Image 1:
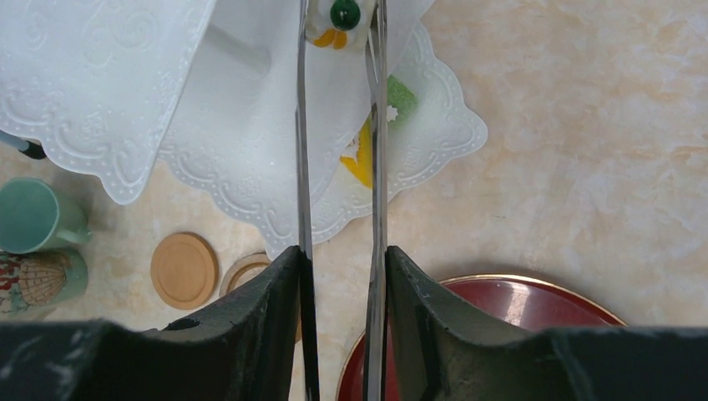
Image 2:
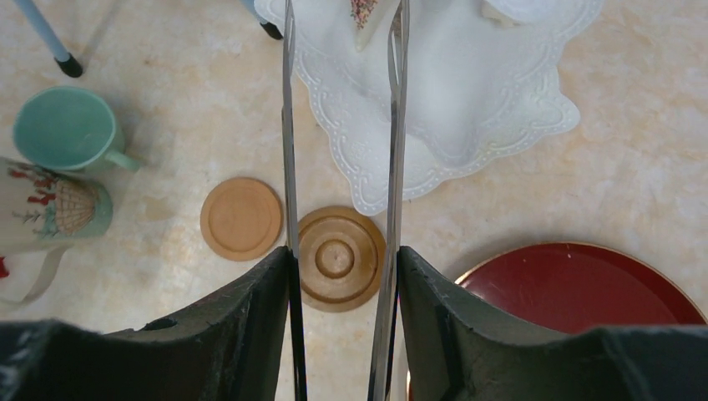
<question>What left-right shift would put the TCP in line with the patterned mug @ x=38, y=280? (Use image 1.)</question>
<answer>My estimate is 35.2 cm to the left.</answer>
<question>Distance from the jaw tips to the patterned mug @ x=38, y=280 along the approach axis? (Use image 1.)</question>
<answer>Approximately 11.3 cm.</answer>
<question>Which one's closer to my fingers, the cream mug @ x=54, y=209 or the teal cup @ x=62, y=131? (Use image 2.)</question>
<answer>The closer one is the cream mug.</answer>
